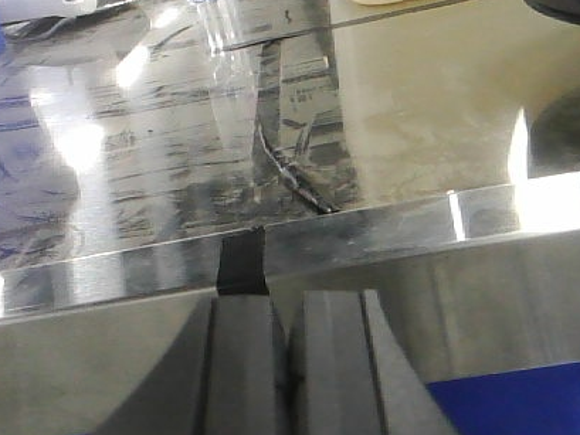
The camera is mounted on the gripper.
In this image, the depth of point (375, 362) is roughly 9.2 cm.
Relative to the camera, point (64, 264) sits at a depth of 28.0 cm.
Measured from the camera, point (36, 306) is 25.6 cm away.
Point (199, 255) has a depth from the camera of 26.6 cm.
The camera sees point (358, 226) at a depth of 26.2 cm.
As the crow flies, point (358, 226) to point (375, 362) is 17.1 cm.
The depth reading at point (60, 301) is 25.7 cm.
